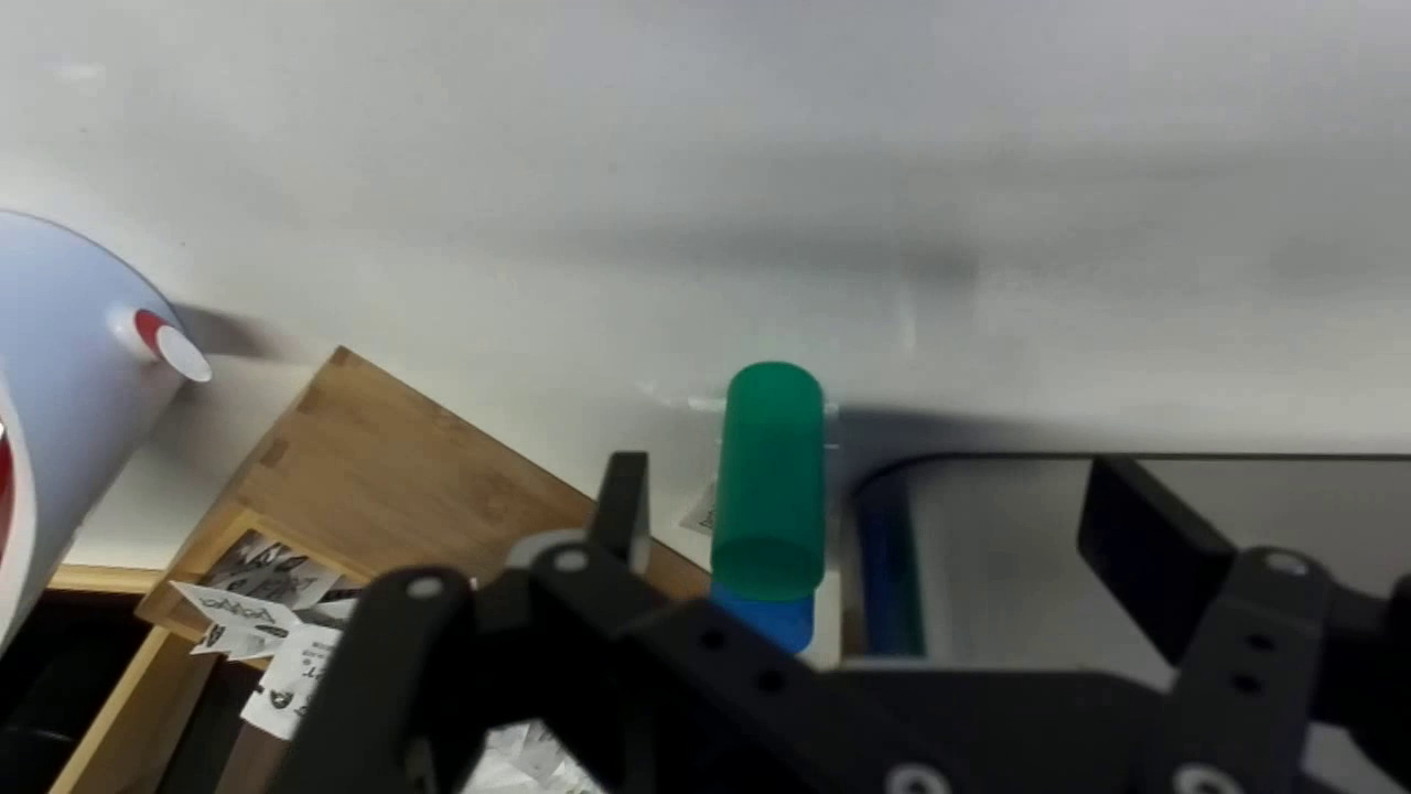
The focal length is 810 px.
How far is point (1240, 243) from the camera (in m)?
0.189
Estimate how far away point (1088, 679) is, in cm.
9.4
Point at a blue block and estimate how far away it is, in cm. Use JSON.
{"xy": [784, 619], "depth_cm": 22.2}
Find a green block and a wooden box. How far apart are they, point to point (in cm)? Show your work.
Green block: at (772, 484), depth ~ 21.2 cm
Wooden box: at (407, 464), depth ~ 24.0 cm
Offset across the image ~ 10.6 cm
Depth offset = 24.0 - 21.2 = 2.8 cm
Total distance = sqrt(offset across the image**2 + depth offset**2) = sqrt(10.6**2 + 2.8**2) = 11.0 cm
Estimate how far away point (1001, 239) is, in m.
0.195
